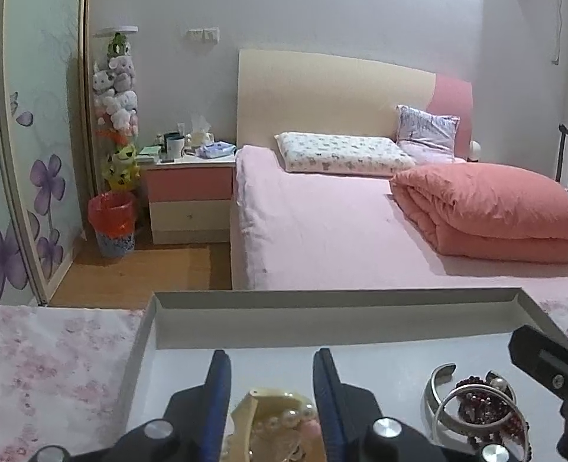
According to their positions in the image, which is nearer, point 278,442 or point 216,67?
point 278,442

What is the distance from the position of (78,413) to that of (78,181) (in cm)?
190.5

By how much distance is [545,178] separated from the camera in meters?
1.156

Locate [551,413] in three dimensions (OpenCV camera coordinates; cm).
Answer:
(20.2, 12.7, 18.9)

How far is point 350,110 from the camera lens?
1.959 m

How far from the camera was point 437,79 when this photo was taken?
1948 mm

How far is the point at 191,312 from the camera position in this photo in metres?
0.248

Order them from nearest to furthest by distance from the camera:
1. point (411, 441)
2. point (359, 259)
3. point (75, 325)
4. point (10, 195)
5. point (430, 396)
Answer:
point (411, 441)
point (430, 396)
point (75, 325)
point (359, 259)
point (10, 195)

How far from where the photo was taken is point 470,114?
2037 mm

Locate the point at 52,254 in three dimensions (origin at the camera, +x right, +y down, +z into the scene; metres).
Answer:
(-1.068, 0.083, 1.439)

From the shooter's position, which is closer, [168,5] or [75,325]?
[75,325]

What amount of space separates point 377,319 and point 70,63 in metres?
1.956

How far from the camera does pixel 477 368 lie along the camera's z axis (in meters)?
0.235

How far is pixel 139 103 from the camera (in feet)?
6.048

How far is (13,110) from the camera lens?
41.42 inches

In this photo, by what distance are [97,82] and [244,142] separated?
34.13 inches

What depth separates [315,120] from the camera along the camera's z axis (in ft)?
6.433

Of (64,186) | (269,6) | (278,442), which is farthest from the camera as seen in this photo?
(269,6)

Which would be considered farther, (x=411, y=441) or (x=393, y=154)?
(x=393, y=154)

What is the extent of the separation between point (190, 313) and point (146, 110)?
1.915m

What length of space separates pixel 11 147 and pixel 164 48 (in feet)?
3.394

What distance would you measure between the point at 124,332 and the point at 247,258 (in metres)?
0.765

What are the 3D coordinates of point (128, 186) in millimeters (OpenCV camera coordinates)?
(-820, -254, 1803)
